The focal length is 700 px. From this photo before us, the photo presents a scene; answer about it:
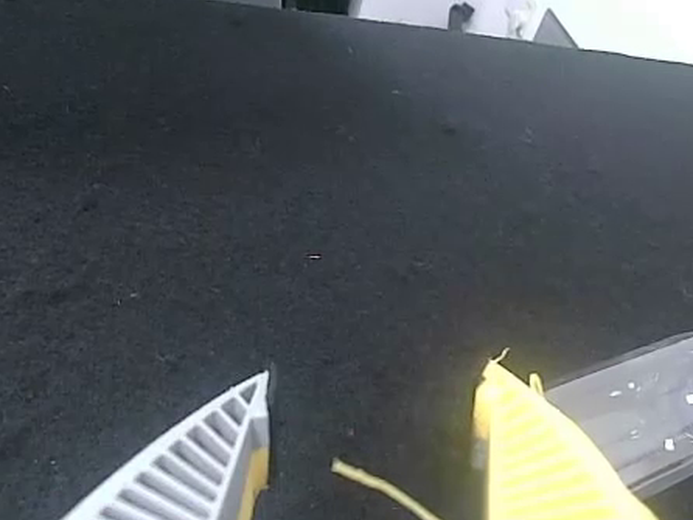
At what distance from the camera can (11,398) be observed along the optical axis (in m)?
0.20

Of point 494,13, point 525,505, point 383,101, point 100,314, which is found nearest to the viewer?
point 525,505

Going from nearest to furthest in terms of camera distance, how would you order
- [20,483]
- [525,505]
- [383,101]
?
1. [525,505]
2. [20,483]
3. [383,101]

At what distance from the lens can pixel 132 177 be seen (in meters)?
0.28

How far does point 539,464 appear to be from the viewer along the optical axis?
10.6cm

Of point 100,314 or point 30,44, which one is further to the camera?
point 30,44

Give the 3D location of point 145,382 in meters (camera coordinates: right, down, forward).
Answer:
(-0.062, 0.038, 0.216)

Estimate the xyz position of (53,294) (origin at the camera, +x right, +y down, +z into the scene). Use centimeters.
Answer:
(-9.6, 1.1, 23.2)

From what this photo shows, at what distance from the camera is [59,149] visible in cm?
28.1

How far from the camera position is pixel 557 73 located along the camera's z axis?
1.395ft

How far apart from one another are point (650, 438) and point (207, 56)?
263mm

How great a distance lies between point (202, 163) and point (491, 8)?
5.046ft

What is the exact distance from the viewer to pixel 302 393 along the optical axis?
0.23m

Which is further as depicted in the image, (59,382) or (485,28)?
(485,28)

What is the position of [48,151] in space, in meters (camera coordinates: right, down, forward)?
(-0.116, -0.042, 0.279)

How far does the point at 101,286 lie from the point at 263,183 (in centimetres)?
8.4

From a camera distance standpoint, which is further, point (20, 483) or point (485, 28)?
point (485, 28)

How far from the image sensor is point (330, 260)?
272 millimetres

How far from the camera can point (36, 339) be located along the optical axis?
0.22 m

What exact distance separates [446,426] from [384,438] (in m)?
0.02

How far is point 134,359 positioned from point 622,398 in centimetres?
15.5

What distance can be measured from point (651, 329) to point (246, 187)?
0.17 m

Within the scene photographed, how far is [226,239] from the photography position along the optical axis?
10.50 inches
